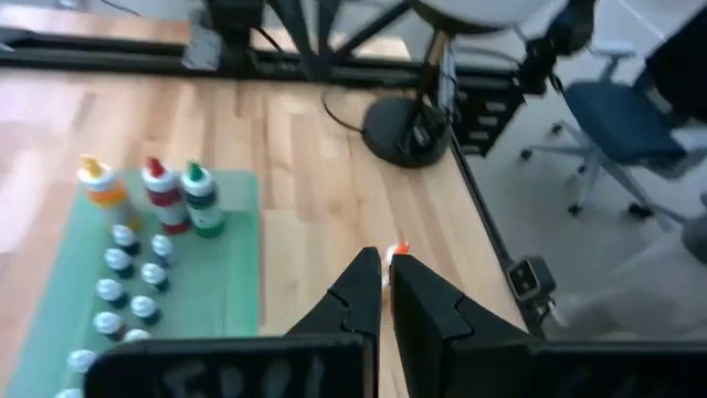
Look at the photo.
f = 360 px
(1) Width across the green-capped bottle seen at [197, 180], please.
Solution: 3.2 centimetres.
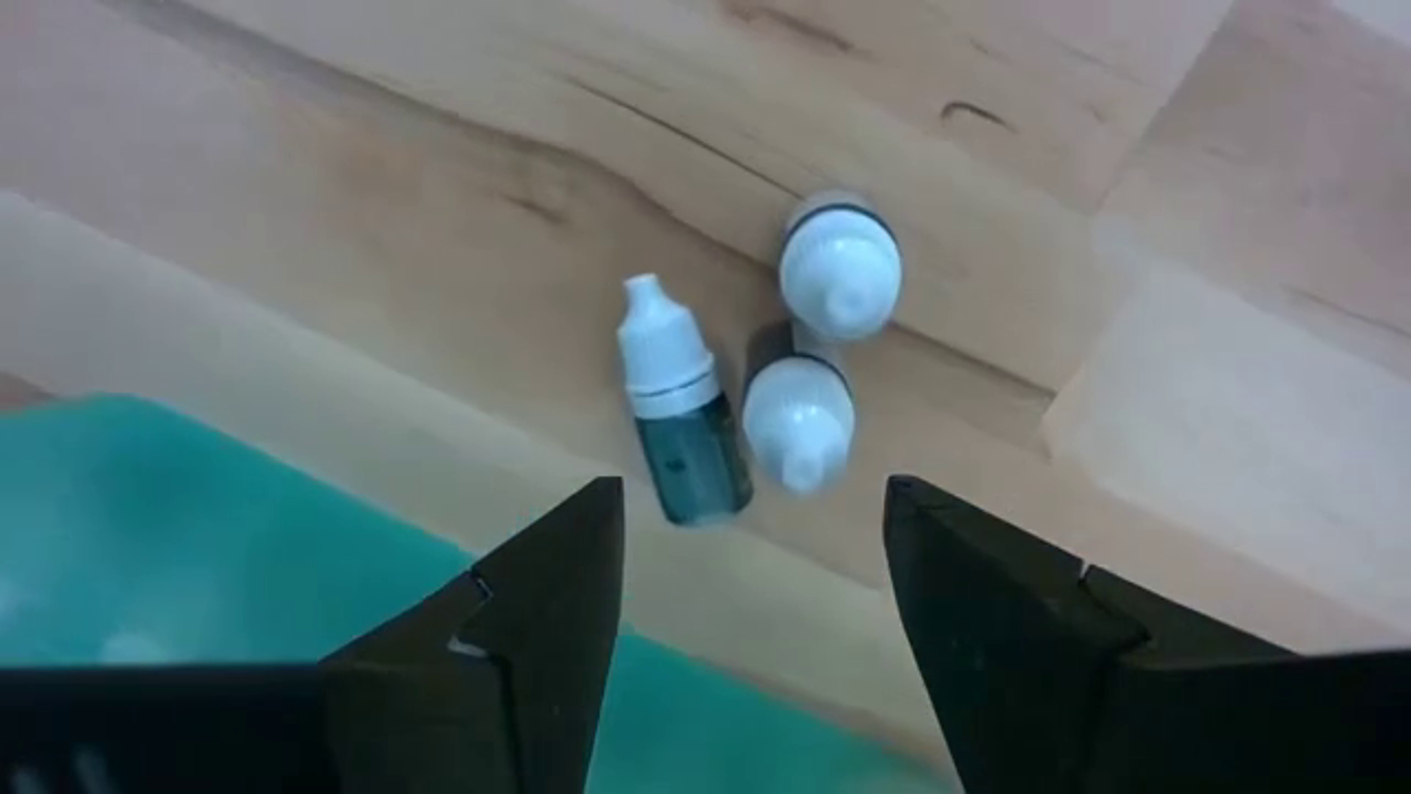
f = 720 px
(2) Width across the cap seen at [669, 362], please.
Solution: 1.5 centimetres.
